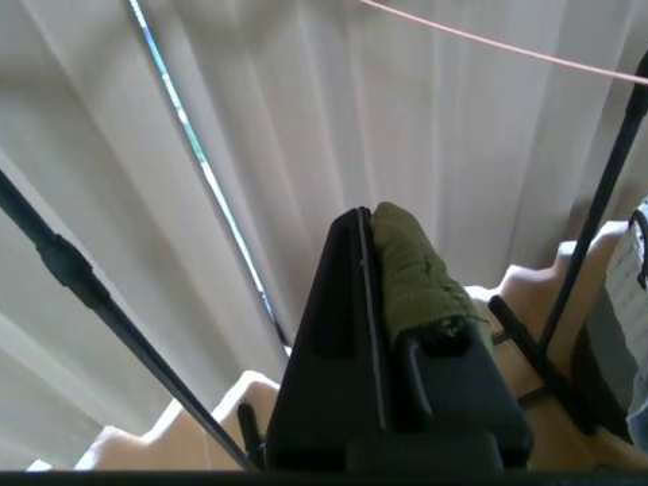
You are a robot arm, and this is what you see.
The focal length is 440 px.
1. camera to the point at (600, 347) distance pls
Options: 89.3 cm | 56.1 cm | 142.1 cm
89.3 cm
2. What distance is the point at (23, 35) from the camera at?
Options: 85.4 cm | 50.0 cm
50.0 cm
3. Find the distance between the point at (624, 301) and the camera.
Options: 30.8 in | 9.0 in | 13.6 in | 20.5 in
30.8 in
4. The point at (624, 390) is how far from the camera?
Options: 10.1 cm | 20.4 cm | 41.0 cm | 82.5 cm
82.5 cm
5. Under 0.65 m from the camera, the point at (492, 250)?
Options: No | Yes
No
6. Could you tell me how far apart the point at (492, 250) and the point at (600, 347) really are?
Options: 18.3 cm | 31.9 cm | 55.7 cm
31.9 cm
